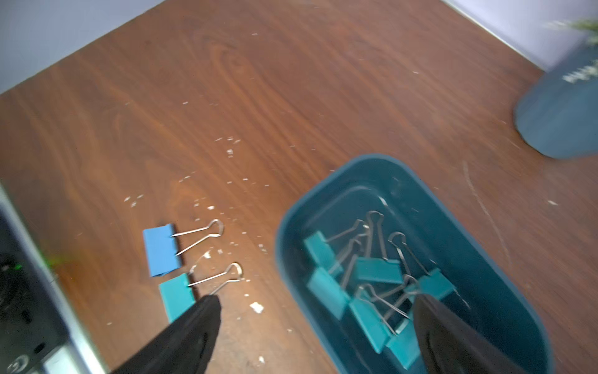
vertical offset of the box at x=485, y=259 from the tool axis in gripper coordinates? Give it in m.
down: 0.056 meters
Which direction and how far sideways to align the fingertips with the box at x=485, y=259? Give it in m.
right: 0.165 meters
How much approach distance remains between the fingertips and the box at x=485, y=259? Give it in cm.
8.8 centimeters
